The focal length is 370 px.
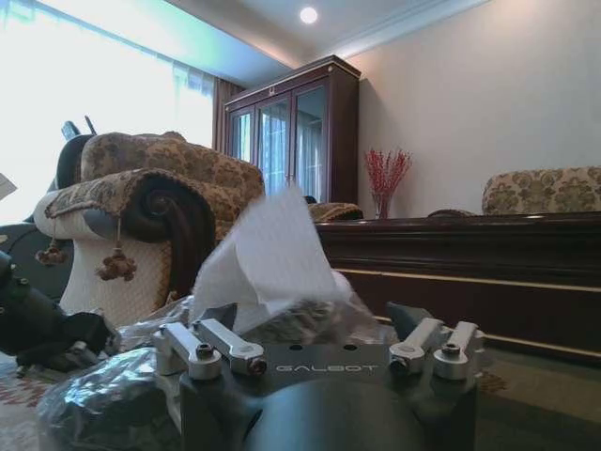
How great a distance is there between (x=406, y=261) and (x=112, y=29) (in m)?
3.642

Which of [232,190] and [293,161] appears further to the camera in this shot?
[293,161]

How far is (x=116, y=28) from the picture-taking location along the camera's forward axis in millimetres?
3225

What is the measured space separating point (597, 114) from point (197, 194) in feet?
8.124

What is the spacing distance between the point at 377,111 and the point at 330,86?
1.634 feet

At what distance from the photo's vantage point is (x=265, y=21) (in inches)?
134.96

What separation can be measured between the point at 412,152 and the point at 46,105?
305.5cm

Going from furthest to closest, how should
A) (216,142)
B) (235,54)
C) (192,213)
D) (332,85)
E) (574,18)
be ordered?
1. (216,142)
2. (235,54)
3. (332,85)
4. (574,18)
5. (192,213)

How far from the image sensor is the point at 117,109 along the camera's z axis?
3428 mm

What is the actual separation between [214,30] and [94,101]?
49.25 inches

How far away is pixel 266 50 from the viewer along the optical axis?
356.6 centimetres

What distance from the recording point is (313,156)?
130.65 inches

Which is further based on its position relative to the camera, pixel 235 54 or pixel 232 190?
pixel 235 54

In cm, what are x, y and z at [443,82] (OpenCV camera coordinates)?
(117.5, -116.6, 290.4)

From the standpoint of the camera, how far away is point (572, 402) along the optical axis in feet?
3.712

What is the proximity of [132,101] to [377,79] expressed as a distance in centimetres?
233.7

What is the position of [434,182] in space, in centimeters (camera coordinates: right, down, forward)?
(109.2, -36.3, 289.5)

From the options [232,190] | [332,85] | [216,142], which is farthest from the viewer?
[216,142]

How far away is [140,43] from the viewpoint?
347.7 centimetres

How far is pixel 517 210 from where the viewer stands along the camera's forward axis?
215.6 cm

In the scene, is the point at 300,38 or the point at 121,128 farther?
the point at 300,38

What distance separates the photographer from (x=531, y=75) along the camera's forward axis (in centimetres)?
248.4

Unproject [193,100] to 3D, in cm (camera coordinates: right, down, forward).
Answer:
(-112.5, -142.0, 404.0)
